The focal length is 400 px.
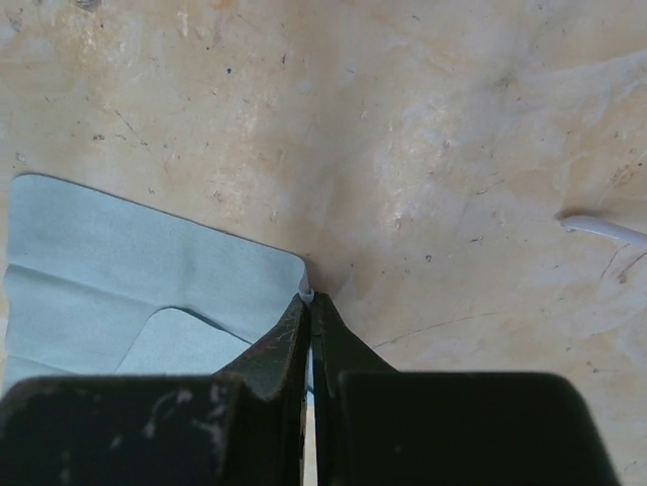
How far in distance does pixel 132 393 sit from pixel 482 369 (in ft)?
0.522

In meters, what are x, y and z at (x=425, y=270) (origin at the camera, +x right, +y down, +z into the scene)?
(0.037, 0.009, 0.144)

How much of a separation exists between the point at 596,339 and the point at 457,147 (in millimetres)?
100

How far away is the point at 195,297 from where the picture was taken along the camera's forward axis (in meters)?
0.151

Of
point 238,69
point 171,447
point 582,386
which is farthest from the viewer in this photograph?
point 582,386

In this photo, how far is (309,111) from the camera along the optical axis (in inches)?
4.79

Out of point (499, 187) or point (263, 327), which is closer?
point (499, 187)

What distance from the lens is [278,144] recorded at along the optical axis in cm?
12.6

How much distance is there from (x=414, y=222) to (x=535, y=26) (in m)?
0.066

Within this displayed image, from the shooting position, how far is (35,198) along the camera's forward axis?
136mm

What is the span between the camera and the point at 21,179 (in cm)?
13.3

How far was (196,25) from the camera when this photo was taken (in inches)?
4.42

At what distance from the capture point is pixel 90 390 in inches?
1.30

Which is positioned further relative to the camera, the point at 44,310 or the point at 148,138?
the point at 44,310

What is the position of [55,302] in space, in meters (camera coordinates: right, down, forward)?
(-0.105, 0.022, 0.154)

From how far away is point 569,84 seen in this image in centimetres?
11.7

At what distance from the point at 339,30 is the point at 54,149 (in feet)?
0.323

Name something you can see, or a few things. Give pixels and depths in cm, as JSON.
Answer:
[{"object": "light-blue cloth", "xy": [132, 263], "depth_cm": 14.5}]
